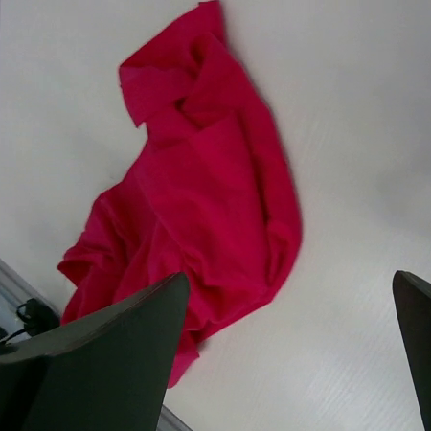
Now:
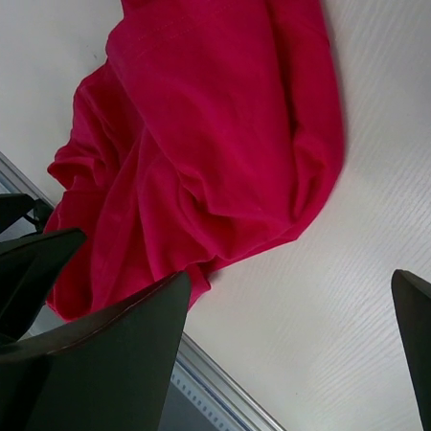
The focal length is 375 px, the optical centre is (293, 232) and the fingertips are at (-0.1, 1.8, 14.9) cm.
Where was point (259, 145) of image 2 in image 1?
[243, 230]
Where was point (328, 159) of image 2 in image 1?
[291, 238]
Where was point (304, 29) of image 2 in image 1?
[270, 157]
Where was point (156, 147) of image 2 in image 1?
[167, 236]
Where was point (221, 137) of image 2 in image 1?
[216, 226]
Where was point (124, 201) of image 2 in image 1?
[138, 281]
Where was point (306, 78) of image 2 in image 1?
[274, 186]
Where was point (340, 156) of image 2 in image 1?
[299, 238]
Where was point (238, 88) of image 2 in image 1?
[229, 193]
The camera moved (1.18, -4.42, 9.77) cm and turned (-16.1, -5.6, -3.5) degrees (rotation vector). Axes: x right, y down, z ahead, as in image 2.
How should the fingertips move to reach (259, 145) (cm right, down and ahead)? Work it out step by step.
Same point in image 1: (243, 230)
Lens distortion: small
With the camera's turn undone = (243, 230) rotated by (16.1, 5.6, 3.5) degrees = (282, 120)
Parallax in y = 120 − 145 = -25 px
Pixels from centre = 120 − 232 = -112 px
Depth = (focal length × move down − pixels from centre × move ahead) / parallax = (375 × (-4.42) − (-112) × 9.77) / (-25) = (-1657.5 − (-1094.24)) / (-25) = -563.26 / (-25) = 22.5 cm
Right of the camera = (x − centre x) × depth / focal length = (259 − 293) × 22.5 / 375 = -2.0 cm
Down from the camera = (y − centre y) × depth / focal length = (145 − 232) × 22.5 / 375 = -5.2 cm
Offset = (right, down, depth) − fingertips = (-2.0, -5.2, 22.5) − (-0.1, 1.8, 14.9) = (-1.9, -7.0, 7.6) cm
Between the fingers? no
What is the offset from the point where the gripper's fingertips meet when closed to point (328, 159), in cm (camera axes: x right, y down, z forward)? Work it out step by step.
Same point in image 1: (291, 238)
Lens distortion: small
With the camera's turn undone = (291, 238) rotated by (16.1, 5.6, 3.5) degrees = (332, 131)
Parallax in y = 131 − 159 = -28 px
Pixels from centre = 131 − 232 = -101 px
Depth = (focal length × move down − pixels from centre × move ahead) / parallax = (375 × (-4.42) − (-101) × 9.77) / (-28) = (-1657.5 − (-986.77)) / (-28) = -670.73 / (-28) = 24.0 cm
Right of the camera = (x − centre x) × depth / focal length = (328 − 293) × 24.0 / 375 = 2.2 cm
Down from the camera = (y − centre y) × depth / focal length = (159 − 232) × 24.0 / 375 = -4.7 cm
Offset = (right, down, depth) − fingertips = (2.2, -4.7, 24.0) − (-0.1, 1.8, 14.9) = (2.3, -6.5, 9.1) cm
Between the fingers? no
